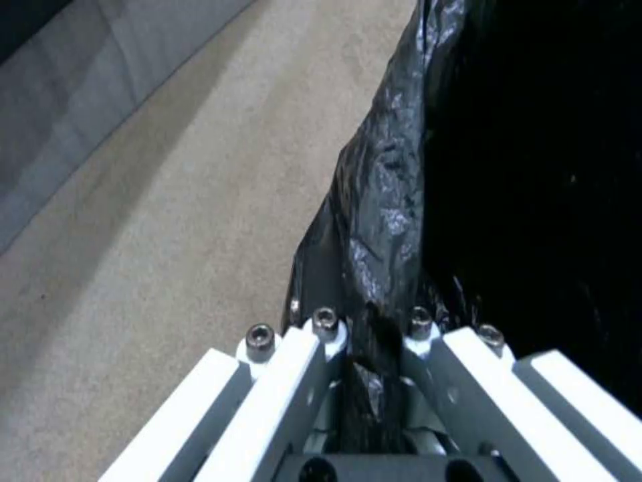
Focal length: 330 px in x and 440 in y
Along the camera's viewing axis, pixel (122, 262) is 45 cm out.
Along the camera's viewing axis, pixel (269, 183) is 51 cm out.
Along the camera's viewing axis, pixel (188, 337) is 41 cm out.
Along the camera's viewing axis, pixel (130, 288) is 43 cm out.
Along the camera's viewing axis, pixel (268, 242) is 47 cm out.
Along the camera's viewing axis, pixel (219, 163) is 53 cm out.
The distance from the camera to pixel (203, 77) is 62 cm.
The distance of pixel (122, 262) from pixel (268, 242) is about 20 cm.
